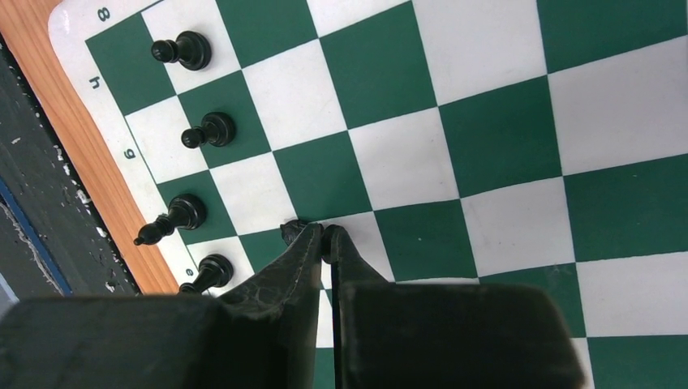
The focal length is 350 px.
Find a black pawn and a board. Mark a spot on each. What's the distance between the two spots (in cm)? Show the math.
Black pawn: pixel (190, 50), depth ~ 14.3 cm
Board: pixel (462, 127), depth ~ 13.0 cm
Offset across the image ~ 11.3 cm
Depth offset = 14.3 - 13.0 = 1.3 cm
Total distance = sqrt(offset across the image**2 + depth offset**2) = sqrt(11.3**2 + 1.3**2) = 11.4 cm
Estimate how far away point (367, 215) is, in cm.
15.5
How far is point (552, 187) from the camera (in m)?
0.128
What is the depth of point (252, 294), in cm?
7.8
